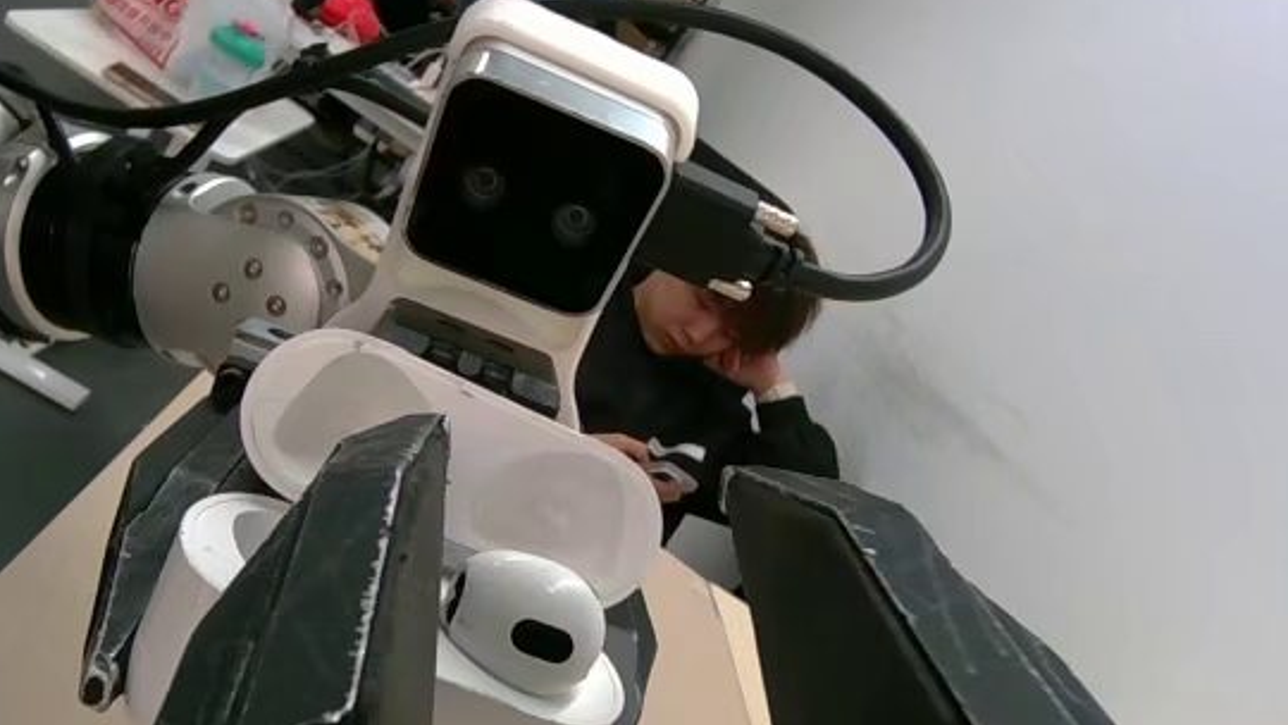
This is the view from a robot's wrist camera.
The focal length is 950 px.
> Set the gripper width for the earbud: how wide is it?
1.7 cm or so.
